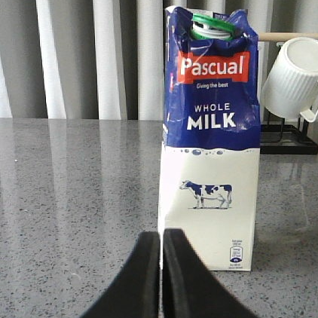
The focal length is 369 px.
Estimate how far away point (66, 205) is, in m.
0.412
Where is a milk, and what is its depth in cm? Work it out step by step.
Pixel: (211, 141)
Edges: (163, 136), (259, 140)
Apparent size = sqrt((259 - 163)^2 + (140 - 136)^2) = 96 px
Real size: about 6.9 cm
Depth = focal length * real size / apparent size = 369 * 6.9 / 96 = 26.5 cm
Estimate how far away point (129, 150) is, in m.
0.587
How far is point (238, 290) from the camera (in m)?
0.284
